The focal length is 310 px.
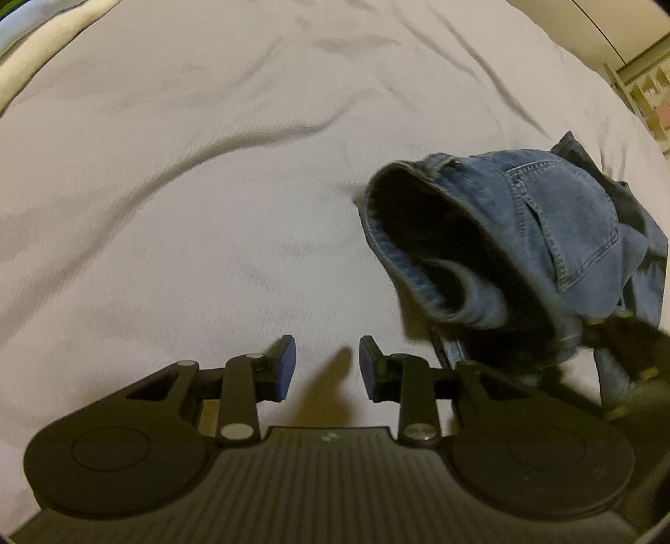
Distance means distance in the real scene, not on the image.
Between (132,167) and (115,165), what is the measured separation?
1.4 centimetres

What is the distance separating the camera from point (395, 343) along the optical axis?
0.204 metres

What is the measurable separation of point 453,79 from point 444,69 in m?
0.018

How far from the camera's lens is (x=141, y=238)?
0.165 metres

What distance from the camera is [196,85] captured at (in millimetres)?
201

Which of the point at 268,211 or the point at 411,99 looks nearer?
the point at 268,211

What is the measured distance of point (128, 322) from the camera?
0.495ft

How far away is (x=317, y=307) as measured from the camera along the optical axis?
194 mm

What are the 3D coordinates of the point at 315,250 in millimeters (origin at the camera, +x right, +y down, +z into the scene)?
(-9, -14, 206)

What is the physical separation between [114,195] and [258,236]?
4.08 inches

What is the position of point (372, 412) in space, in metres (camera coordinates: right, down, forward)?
(0.028, 0.091, 0.185)

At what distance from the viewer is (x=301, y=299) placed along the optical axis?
0.629 feet

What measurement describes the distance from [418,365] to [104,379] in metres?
0.166

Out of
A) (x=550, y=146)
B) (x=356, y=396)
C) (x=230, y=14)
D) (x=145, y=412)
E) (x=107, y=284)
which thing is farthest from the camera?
(x=550, y=146)

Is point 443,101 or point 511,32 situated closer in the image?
point 443,101

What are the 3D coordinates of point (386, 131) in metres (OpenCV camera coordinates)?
(0.052, -0.126, 0.261)

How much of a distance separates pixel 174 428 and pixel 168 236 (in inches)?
5.61

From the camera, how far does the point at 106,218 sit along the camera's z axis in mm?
158

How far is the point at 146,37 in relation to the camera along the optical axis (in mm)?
193

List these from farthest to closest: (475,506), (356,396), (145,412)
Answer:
(356,396) → (145,412) → (475,506)

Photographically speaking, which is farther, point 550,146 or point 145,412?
point 550,146

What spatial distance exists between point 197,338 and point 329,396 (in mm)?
85

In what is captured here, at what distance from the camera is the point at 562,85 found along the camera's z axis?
0.498 meters
